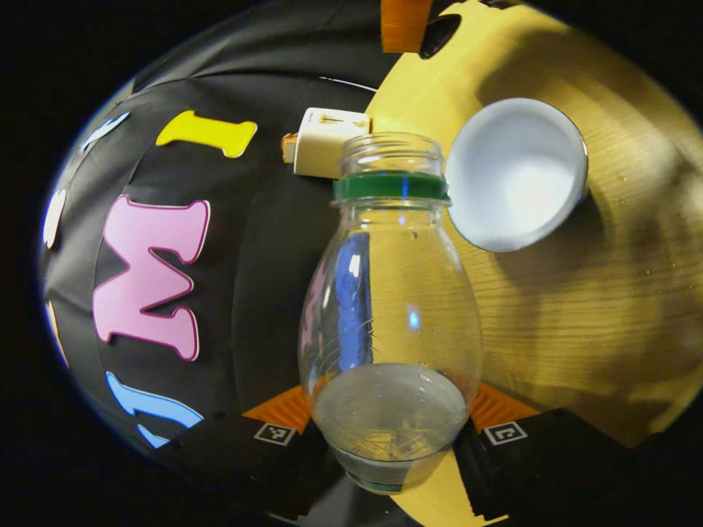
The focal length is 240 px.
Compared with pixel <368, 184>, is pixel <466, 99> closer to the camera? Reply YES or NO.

NO

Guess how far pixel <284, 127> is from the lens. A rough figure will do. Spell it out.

fifty centimetres

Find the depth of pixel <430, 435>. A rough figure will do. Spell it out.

six centimetres

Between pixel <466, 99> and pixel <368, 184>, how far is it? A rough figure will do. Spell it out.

twenty-two centimetres

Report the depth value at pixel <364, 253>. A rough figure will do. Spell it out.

seven centimetres

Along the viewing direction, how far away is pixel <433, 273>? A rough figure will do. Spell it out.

seven centimetres

